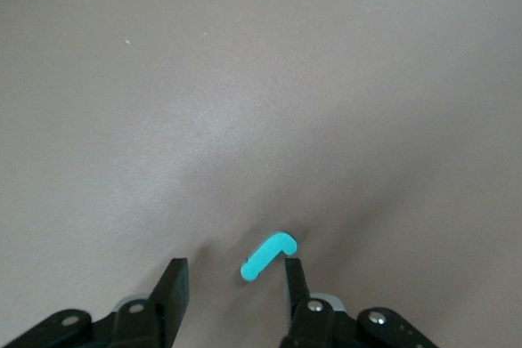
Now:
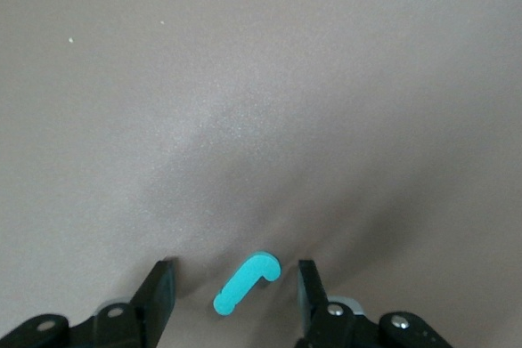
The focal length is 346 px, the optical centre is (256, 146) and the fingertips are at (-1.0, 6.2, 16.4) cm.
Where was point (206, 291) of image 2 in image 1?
[234, 262]
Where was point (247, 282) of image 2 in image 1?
[269, 255]
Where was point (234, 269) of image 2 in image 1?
[257, 245]
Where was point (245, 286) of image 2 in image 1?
[267, 257]
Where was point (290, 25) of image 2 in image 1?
[309, 43]
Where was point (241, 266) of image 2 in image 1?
[264, 243]
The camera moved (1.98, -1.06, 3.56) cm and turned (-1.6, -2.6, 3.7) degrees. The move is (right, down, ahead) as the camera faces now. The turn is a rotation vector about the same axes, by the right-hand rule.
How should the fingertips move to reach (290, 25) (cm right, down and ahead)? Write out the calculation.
Same point in image 1: (309, 43)
Lens distortion: small
With the camera's turn undone = (309, 43) rotated by (1.6, 2.6, -3.7) degrees = (319, 28)
Shift in x = 319 - 290 = 29 px
Pixels from centre = 319 - 256 = 63 px
Depth = (focal length * move right - pixels from centre * move ahead) / shift = (346 * 1.98 - 63 * 3.56) / 29 = (685.08 - 224.28) / 29 = 460.8 / 29 = 15.9 cm
Right of the camera = (x - centre x) * depth / focal length = (290 - 256) * 15.9 / 346 = 1.6 cm
Down from the camera = (y - centre y) * depth / focal length = (25 - 146) * 15.9 / 346 = -5.6 cm
From the fingertips = (right, down, depth) - fingertips = (1.6, -5.6, 15.9) - (-1.0, 6.2, 16.4) = (2.6, -11.8, -0.5) cm
Would closing now pinch that exact spot? no
